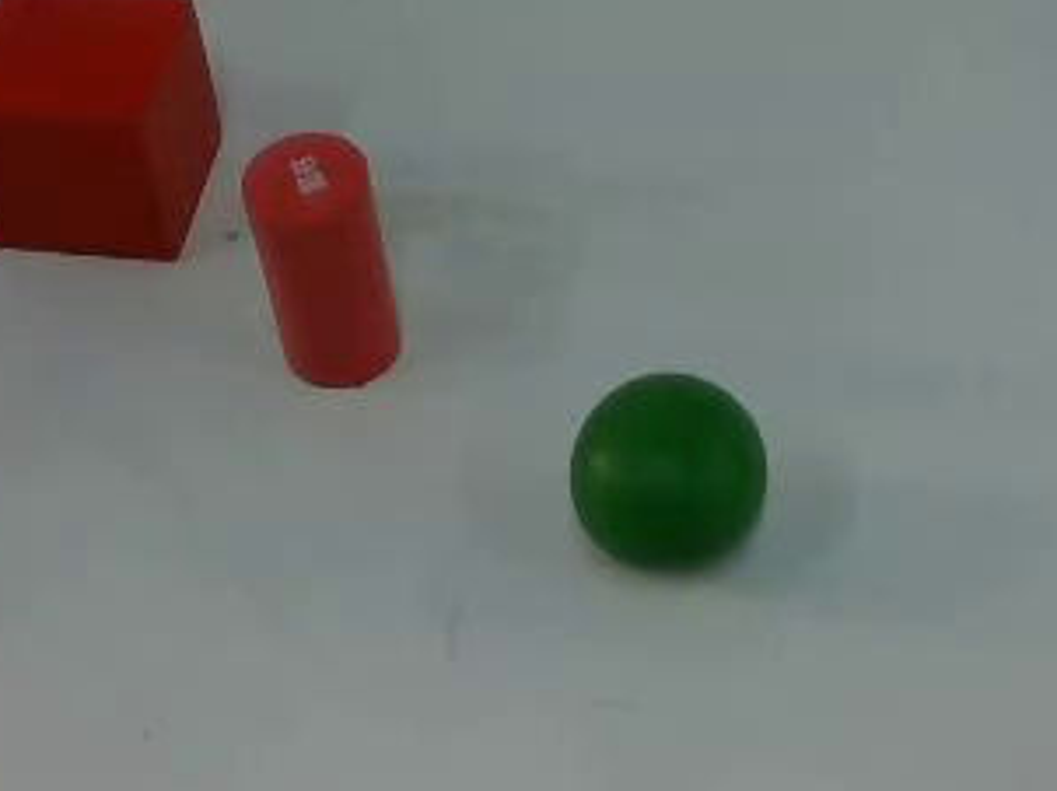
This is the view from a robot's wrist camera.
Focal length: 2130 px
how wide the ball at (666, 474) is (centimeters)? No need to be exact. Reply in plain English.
I'd estimate 4 centimetres.
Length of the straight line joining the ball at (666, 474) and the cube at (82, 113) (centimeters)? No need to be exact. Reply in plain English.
I get 17 centimetres.
